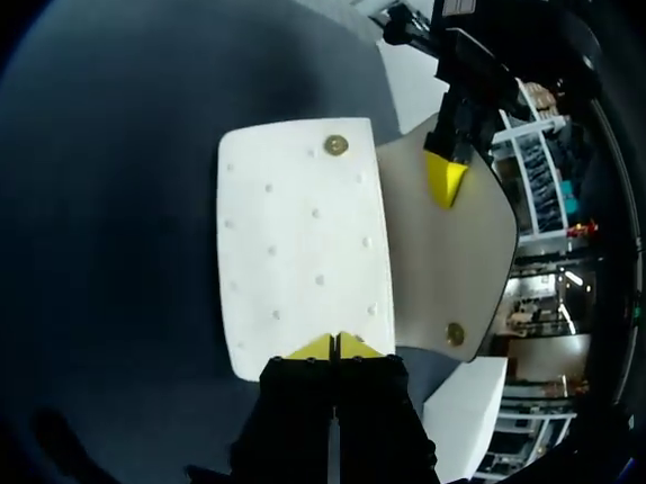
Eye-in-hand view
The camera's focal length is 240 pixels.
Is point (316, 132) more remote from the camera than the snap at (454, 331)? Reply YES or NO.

YES

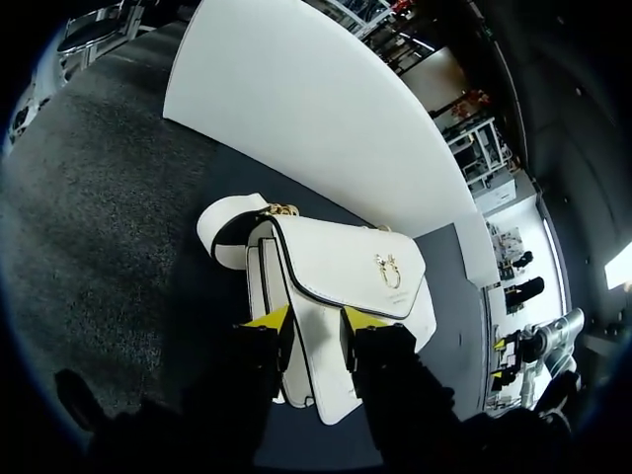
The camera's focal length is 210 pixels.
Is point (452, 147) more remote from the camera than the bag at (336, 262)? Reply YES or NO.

YES

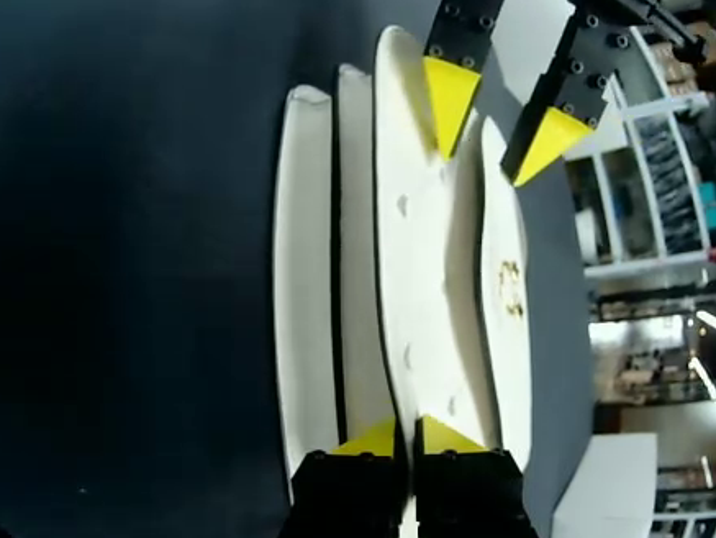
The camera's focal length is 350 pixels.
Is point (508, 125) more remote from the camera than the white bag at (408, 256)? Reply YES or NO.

YES

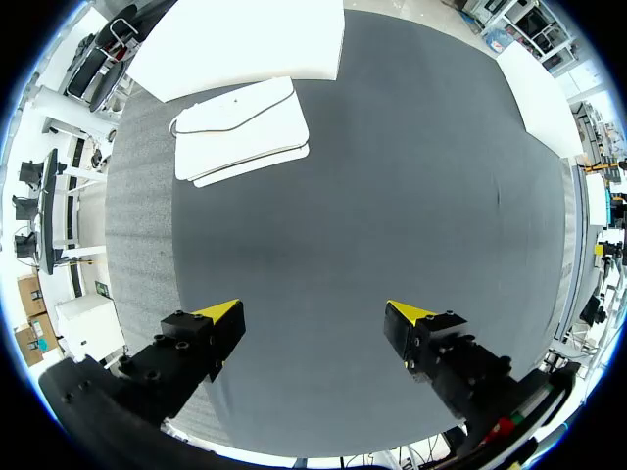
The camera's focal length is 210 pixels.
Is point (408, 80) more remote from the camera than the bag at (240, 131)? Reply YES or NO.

YES

